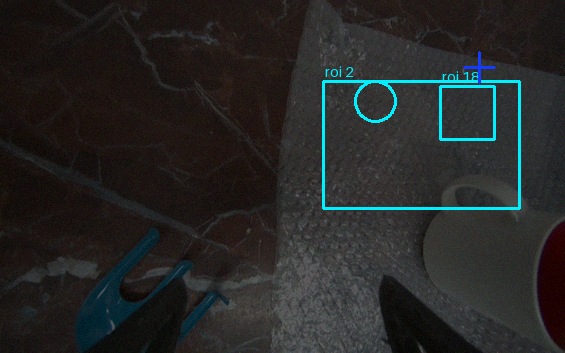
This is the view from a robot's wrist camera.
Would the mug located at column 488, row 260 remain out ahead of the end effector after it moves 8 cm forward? Nope
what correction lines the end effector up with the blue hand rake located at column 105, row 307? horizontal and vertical Roughly 12.4 cm to the left and 5.2 cm down.
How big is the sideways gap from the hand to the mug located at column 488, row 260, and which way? Roughly 15.0 cm to the right.
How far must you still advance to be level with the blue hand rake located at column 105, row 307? 2.2 cm ahead.
